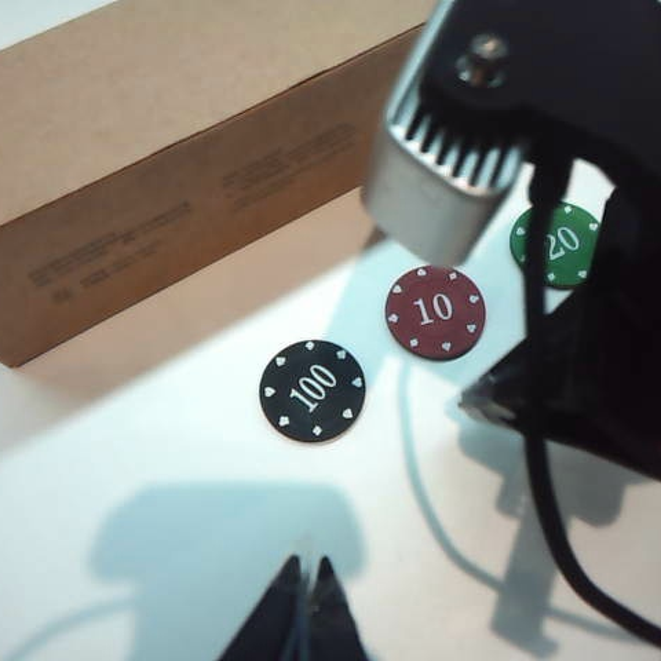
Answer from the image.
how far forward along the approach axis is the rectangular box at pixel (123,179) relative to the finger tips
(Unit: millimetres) 118 millimetres
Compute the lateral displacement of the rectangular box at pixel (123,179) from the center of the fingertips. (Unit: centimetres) left 6.4 centimetres
